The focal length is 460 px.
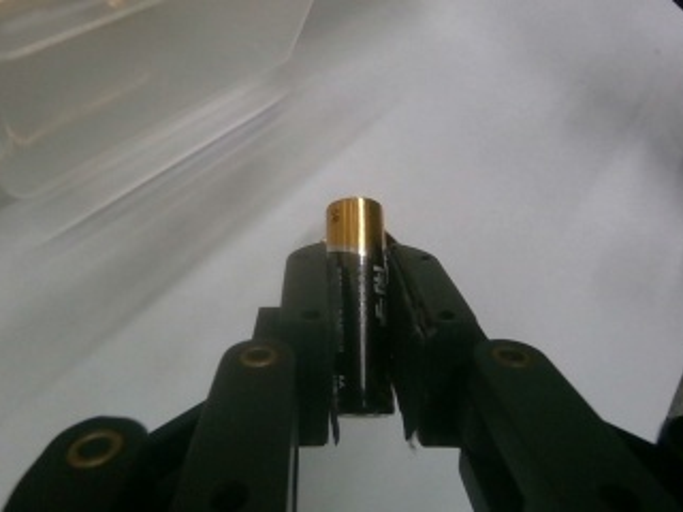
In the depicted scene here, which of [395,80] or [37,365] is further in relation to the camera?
[395,80]

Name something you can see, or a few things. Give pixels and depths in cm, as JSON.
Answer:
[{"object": "gold cap", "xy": [355, 227], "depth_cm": 9.6}]

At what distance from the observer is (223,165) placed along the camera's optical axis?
0.18 meters

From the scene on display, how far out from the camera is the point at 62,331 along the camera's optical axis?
0.14 m

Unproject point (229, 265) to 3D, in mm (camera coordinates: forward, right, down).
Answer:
(168, -41, 3)

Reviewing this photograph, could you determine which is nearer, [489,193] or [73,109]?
[73,109]

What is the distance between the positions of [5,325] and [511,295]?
0.20 meters

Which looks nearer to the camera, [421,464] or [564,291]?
[421,464]

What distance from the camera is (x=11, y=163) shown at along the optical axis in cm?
11.9

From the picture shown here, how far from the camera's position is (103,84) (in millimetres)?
119

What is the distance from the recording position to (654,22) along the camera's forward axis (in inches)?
14.74

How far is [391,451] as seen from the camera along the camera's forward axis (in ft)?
0.54

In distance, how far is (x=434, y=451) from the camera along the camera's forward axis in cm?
17.3

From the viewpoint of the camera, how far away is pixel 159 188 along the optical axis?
0.17 m

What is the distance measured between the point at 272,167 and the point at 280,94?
39 mm

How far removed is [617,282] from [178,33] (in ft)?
0.77

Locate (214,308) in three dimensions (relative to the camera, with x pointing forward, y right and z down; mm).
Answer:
(160, -45, 18)

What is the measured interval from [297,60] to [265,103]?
1.29 inches
